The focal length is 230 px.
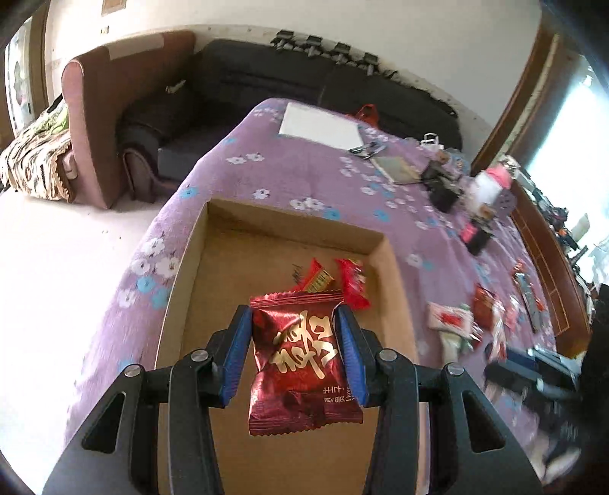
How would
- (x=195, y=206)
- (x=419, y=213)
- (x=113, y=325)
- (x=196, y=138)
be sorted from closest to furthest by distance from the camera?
(x=113, y=325), (x=195, y=206), (x=419, y=213), (x=196, y=138)

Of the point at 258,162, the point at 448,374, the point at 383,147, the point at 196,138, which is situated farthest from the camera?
the point at 196,138

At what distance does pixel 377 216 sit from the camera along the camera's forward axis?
335 millimetres

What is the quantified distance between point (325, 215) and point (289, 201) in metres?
0.05

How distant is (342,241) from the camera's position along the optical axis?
0.26m

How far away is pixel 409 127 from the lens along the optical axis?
121.4cm

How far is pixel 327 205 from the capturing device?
0.32 meters

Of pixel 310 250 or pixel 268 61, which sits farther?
pixel 268 61

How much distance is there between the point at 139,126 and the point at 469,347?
4.399ft

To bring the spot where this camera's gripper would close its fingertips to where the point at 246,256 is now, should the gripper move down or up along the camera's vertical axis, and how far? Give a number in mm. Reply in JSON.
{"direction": "up", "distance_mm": 28}

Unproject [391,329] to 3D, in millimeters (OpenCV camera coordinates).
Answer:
(100, 81, 216)

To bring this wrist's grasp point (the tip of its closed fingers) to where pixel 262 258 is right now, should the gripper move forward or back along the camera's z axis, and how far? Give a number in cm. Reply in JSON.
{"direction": "forward", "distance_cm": 10.7}

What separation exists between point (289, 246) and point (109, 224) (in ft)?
4.17

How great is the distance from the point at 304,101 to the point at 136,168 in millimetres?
1021

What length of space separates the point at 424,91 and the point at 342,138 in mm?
1349

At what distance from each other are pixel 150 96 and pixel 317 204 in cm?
128.9

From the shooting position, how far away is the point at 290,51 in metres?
1.02

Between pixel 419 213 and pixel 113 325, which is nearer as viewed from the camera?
pixel 113 325

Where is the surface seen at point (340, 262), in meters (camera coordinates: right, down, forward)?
(0.051, 0.014, 0.252)

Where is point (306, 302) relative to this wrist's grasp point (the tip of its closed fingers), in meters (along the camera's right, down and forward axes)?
(0.007, -0.008, -0.012)

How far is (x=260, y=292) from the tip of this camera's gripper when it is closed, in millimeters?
89

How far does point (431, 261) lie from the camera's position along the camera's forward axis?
1.016 ft

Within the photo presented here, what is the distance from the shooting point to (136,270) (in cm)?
18.8

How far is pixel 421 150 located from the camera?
584 millimetres

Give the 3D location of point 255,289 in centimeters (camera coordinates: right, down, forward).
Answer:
(-3.5, 3.7, 21.5)

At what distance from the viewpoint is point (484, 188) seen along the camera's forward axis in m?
0.41

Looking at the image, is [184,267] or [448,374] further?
[184,267]
